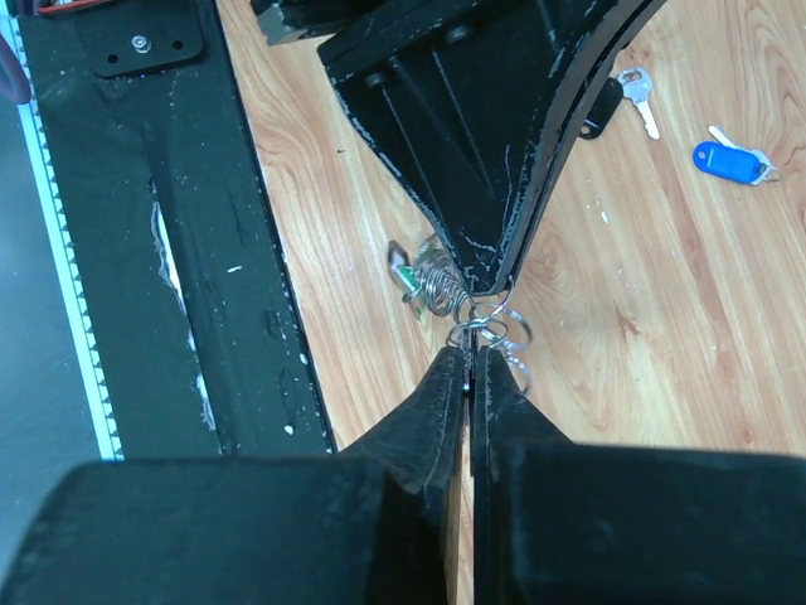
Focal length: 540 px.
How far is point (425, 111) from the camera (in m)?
0.145
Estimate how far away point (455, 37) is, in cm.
12.7
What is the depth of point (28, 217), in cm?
32.8
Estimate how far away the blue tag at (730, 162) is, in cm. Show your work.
Actual span: about 5.1 cm
Edge pixels: (694, 151), (763, 172)
Apparent span = sqrt((763 - 694)^2 + (172 - 151)^2) = 72 px
Depth = focal length * actual span / apparent span = 540 * 5.1 / 72 = 38.2 cm
